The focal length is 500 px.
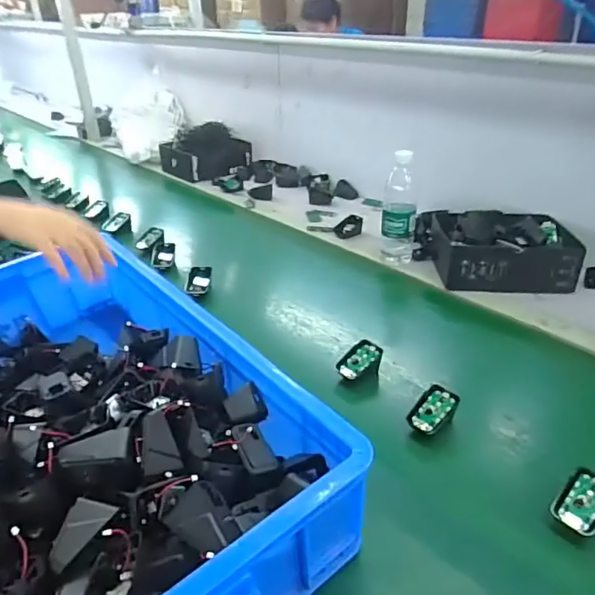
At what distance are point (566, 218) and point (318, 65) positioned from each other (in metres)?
0.831

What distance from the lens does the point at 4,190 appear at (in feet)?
4.423

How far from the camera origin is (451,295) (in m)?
0.974

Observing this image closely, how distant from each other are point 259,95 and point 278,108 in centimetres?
8.3

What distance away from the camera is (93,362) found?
2.230 feet

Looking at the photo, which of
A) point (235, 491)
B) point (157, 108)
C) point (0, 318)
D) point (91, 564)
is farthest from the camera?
point (157, 108)

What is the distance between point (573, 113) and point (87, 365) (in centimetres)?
100.1

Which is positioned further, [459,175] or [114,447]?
[459,175]

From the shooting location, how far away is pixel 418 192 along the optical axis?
144.5cm

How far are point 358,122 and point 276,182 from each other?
0.300 meters

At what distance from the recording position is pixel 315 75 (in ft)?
4.891

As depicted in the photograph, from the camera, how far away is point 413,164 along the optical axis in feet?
4.701

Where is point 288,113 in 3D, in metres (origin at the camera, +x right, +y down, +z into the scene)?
(-0.029, -0.576, 1.578)

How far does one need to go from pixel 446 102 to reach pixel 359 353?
0.855 m

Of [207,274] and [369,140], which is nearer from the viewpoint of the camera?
[207,274]

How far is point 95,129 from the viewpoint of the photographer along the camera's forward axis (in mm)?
2069

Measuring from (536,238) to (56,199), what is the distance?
1.246m

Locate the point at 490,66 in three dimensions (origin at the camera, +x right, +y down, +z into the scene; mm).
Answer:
(442, -529, 1152)

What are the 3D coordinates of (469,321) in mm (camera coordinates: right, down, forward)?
(343, 49, 1008)

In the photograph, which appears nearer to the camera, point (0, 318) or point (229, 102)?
point (0, 318)

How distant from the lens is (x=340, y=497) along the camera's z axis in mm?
438

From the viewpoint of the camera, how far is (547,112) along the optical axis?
1067mm

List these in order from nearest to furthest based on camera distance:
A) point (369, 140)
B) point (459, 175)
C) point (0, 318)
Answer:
point (0, 318) < point (459, 175) < point (369, 140)
